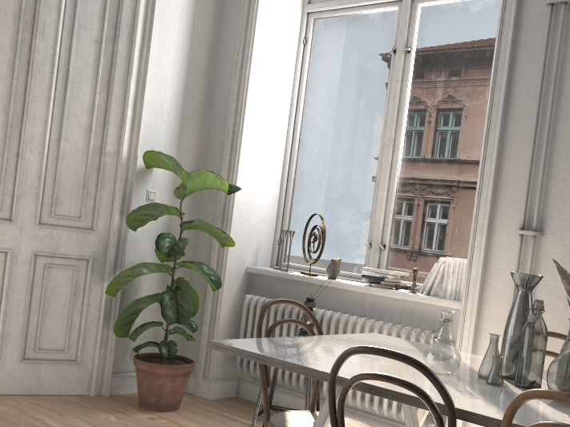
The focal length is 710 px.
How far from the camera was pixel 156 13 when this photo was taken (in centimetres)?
478

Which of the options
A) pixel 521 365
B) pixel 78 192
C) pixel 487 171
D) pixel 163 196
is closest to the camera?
pixel 521 365

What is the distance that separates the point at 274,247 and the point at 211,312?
691mm

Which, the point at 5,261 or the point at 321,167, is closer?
the point at 5,261

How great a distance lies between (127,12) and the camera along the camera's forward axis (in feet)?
15.2

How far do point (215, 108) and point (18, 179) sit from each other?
4.82 ft

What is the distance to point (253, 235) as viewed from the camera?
5102 mm

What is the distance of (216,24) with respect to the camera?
17.0 ft

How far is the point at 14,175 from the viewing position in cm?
438

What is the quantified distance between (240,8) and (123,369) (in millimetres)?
2632

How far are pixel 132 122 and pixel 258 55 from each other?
3.30 ft

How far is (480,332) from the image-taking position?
3.67 meters

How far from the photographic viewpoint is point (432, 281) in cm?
418

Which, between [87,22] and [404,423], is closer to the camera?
[404,423]

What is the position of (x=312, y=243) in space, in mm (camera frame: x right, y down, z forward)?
(196, 214, 5094)

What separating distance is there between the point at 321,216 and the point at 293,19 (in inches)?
59.7

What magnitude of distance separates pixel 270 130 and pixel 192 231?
924mm

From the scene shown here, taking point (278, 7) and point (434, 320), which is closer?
point (434, 320)

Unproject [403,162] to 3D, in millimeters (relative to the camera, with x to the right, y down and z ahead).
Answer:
(778, -335, 4674)

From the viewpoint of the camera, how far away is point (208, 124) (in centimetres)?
518

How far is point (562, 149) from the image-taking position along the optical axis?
11.5ft

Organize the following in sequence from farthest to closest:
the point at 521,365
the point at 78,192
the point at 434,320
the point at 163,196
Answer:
the point at 163,196
the point at 78,192
the point at 434,320
the point at 521,365

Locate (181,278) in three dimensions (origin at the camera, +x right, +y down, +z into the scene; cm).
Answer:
(-67, 42, 460)
